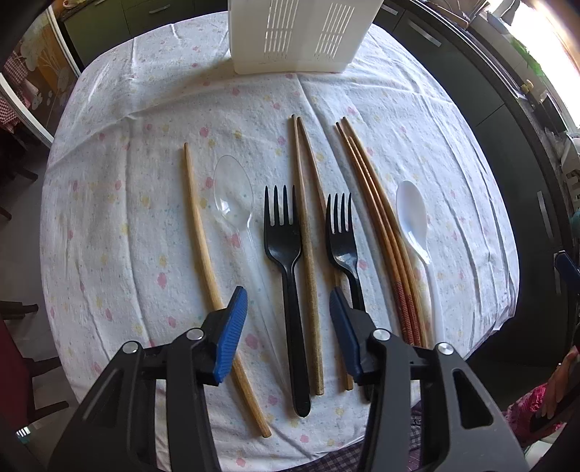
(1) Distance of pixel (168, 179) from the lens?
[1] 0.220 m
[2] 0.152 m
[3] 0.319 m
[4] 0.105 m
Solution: 2
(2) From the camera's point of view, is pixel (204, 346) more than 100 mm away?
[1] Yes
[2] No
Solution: 2
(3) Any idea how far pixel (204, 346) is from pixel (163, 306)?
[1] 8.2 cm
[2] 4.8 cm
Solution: 1
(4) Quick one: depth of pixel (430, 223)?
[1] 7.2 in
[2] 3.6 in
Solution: 1
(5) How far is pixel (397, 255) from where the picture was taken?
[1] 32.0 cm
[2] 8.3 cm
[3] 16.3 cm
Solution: 3
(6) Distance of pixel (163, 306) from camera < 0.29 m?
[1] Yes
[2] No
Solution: 1
